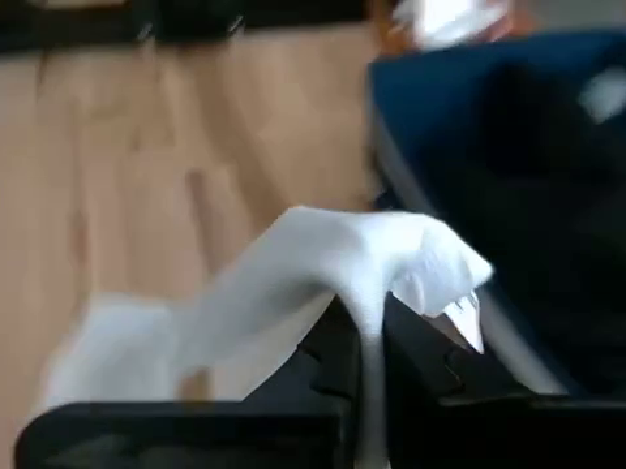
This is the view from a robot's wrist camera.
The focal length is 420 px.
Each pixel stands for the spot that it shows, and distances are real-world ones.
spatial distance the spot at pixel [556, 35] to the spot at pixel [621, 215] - 18.3 centimeters.
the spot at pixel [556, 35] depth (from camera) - 36.0 centimeters.
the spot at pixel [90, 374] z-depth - 29.9 centimeters.
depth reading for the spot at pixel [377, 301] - 9.3 centimeters.
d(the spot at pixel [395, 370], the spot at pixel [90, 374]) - 29.1 centimeters.
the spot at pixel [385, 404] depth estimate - 8.2 centimeters.
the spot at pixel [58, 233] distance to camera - 36.4 centimeters.
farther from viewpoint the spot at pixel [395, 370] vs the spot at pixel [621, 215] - The spot at pixel [621, 215].
